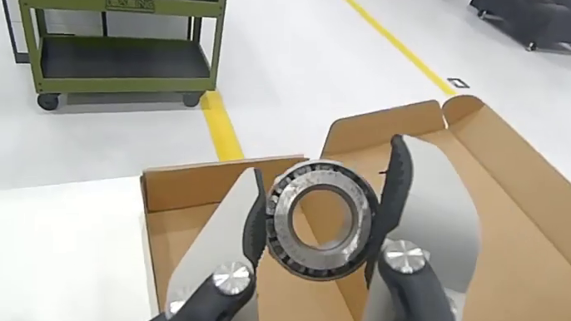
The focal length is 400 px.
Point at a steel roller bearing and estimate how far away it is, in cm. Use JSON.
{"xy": [326, 261], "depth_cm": 11.5}
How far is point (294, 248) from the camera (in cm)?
11.6
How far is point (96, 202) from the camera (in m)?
0.49
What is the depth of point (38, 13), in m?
1.46
